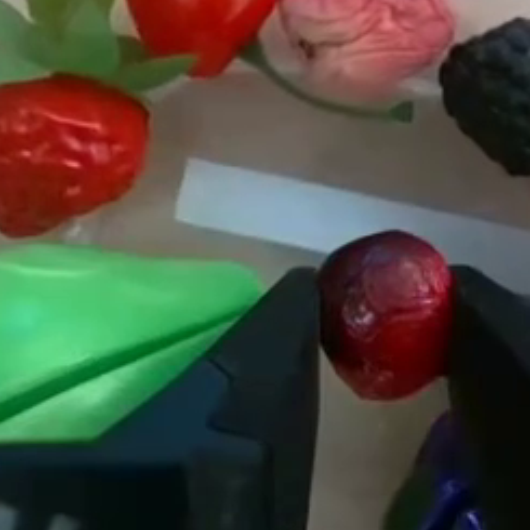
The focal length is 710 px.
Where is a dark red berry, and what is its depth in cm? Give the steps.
Pixel: (386, 312)
Edges: (386, 232), (386, 401)
Apparent span = 401 - 232 = 169 px
Actual span ≈ 2.4 cm
Depth = focal length * actual span / apparent span = 710 * 2.4 / 169 = 10.1 cm
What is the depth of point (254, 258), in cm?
13.5
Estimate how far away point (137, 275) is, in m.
0.097
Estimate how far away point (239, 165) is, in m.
0.136
